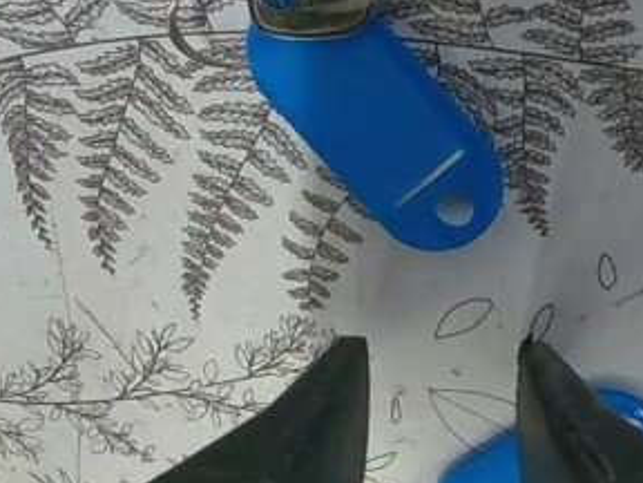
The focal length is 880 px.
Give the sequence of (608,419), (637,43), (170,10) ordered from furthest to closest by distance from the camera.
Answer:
(170,10) → (637,43) → (608,419)

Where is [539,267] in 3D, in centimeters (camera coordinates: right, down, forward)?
(3.6, 0.4, 14.0)

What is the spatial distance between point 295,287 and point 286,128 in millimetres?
29

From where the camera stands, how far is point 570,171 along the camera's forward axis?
132mm

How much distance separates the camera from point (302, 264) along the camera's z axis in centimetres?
15.5

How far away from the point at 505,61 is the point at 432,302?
4.4cm

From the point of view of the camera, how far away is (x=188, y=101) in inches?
5.85

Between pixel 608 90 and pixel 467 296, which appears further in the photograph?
pixel 467 296

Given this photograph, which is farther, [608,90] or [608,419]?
[608,90]

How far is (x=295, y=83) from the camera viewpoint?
0.136m

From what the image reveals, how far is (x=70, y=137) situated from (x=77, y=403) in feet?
0.191

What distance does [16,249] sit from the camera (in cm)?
17.3

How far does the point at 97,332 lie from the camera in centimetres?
17.6

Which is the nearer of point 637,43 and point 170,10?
point 637,43

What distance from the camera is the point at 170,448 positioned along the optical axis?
0.183 metres

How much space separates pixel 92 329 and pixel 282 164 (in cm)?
5.6

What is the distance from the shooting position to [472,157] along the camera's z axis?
0.131 metres

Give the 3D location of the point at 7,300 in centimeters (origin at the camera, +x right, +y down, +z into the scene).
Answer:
(-6.0, 1.2, 18.0)

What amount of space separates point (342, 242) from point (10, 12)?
2.62 inches

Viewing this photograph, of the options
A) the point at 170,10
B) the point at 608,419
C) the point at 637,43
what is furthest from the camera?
the point at 170,10

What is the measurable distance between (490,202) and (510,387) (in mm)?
37

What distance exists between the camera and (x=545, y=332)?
0.145 m

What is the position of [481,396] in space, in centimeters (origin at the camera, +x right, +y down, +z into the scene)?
(2.9, 2.8, 15.5)
